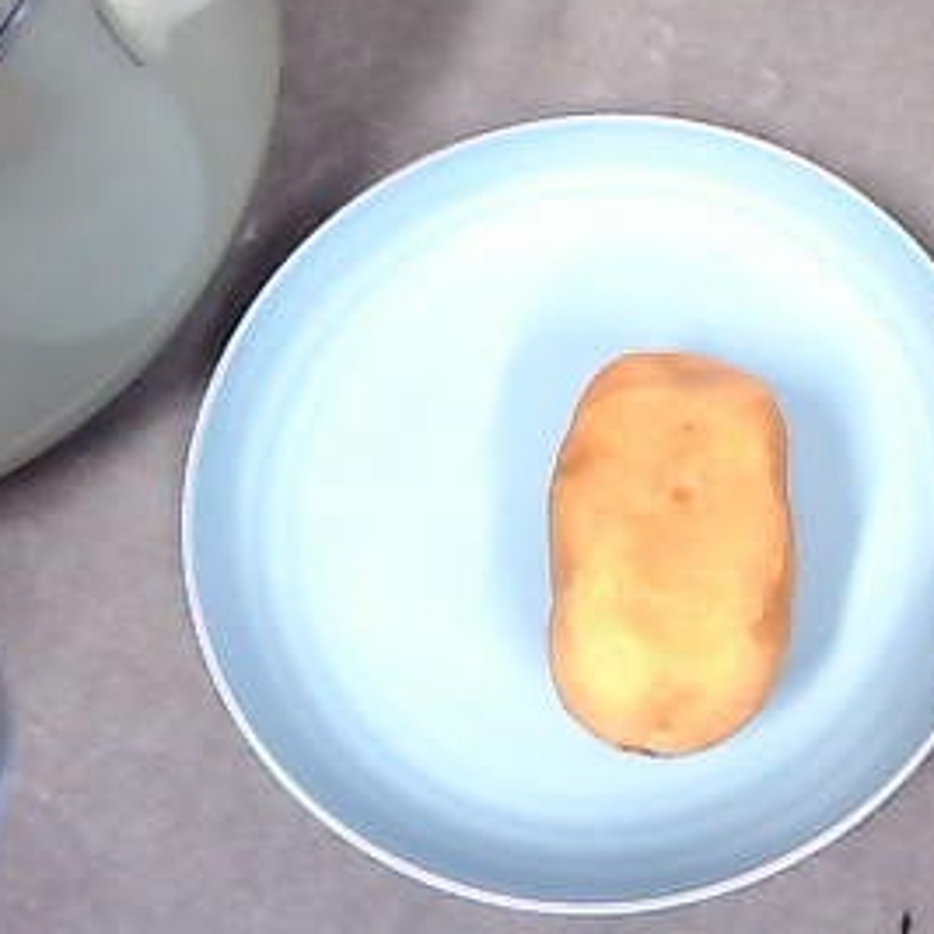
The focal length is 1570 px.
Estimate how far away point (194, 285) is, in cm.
39.9
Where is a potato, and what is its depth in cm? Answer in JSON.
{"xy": [669, 550], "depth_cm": 33.6}
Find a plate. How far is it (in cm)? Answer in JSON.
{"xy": [369, 519], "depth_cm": 40.1}
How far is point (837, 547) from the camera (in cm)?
38.3
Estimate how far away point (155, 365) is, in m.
0.43
